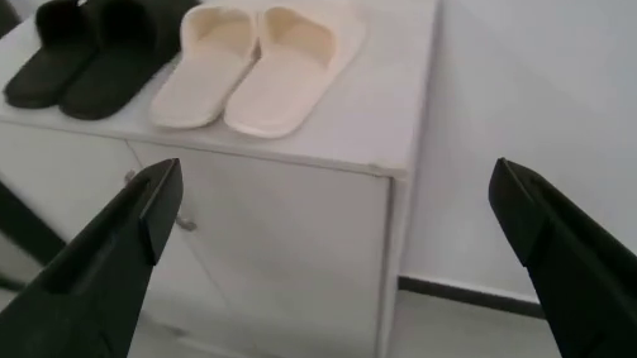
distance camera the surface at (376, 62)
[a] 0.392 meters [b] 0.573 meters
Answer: a
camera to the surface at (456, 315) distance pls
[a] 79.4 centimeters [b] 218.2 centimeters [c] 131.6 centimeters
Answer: a
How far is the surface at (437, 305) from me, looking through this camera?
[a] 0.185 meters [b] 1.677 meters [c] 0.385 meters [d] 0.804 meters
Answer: d
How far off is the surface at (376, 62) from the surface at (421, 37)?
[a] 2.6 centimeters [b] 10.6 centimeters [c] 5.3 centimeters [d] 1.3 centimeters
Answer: c
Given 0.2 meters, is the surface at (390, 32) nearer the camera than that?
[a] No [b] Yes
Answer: a
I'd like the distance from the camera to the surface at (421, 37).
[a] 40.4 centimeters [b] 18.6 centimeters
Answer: a
